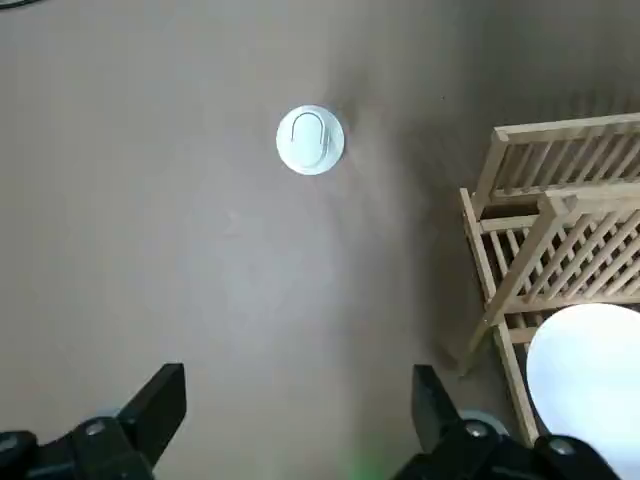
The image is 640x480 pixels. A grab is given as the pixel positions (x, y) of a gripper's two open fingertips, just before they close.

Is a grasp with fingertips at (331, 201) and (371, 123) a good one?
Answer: No

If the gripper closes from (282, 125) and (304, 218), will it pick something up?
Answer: No

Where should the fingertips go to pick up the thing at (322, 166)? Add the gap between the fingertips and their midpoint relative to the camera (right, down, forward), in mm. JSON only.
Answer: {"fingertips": [[304, 92], [318, 188]], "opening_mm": 84, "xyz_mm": [-9, -94, 348]}

